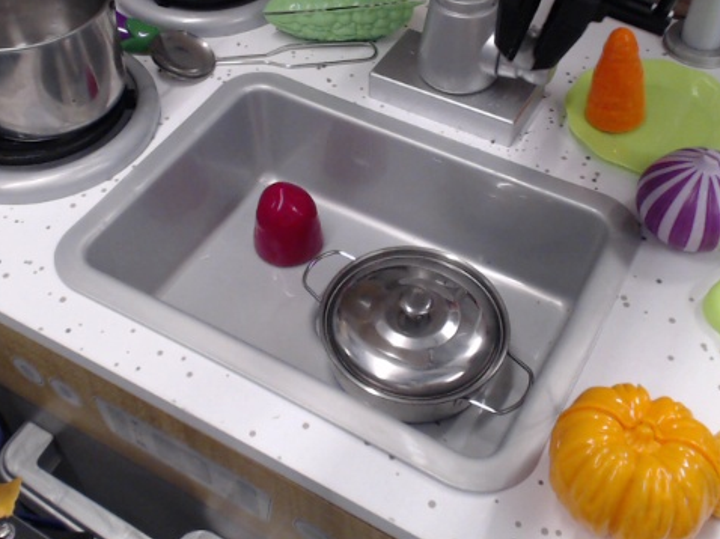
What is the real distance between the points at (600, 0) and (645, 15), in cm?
2.3
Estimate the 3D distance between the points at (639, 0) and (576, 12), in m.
0.028
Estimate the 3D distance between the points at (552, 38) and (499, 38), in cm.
2.6
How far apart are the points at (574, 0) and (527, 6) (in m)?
0.021
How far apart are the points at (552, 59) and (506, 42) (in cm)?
2.2
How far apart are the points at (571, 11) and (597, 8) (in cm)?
1.1
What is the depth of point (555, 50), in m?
0.421
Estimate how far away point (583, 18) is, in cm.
40.0
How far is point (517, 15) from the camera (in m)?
0.412
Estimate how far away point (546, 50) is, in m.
0.423
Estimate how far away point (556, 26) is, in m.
0.409
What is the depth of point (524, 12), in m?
0.409
